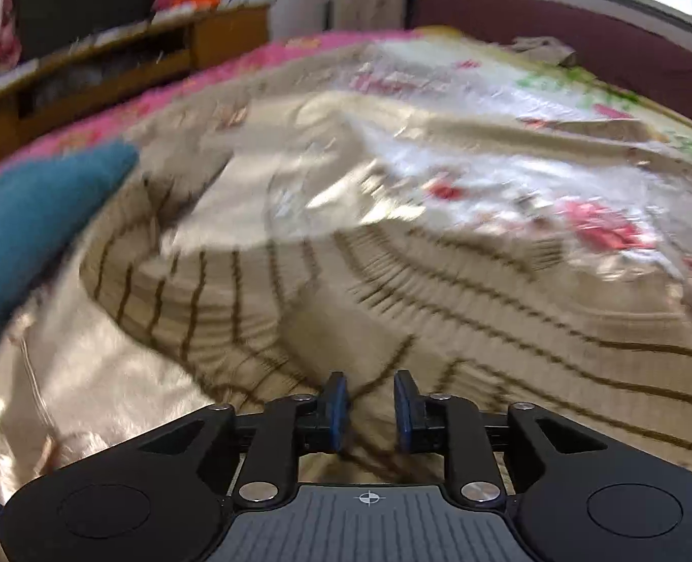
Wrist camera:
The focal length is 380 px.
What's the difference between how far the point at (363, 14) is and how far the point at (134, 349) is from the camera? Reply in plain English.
My estimate is 1.561 metres.

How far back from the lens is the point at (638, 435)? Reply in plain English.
0.150 metres from the camera.

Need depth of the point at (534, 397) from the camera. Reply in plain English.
It's roughly 0.179 metres from the lens.

